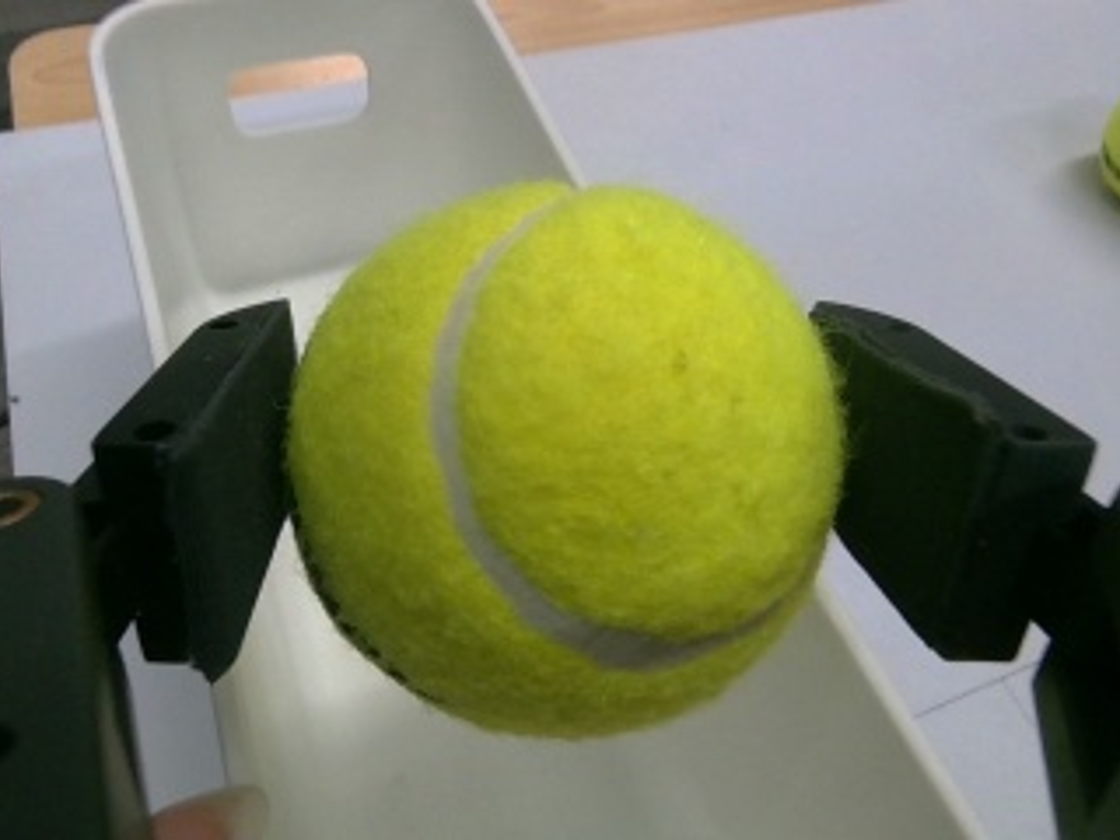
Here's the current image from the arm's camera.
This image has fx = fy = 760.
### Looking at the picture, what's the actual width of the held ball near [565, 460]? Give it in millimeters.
53 mm

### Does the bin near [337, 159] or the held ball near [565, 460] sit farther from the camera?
the bin

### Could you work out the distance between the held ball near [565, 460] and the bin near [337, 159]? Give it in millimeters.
208 mm

